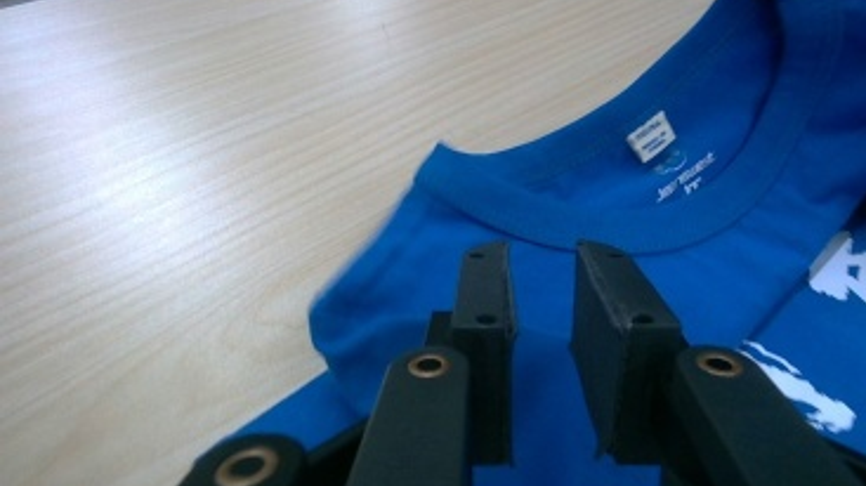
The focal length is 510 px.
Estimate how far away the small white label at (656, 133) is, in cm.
17.8
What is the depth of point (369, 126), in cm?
24.9
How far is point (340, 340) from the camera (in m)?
0.155
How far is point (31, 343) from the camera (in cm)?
16.8
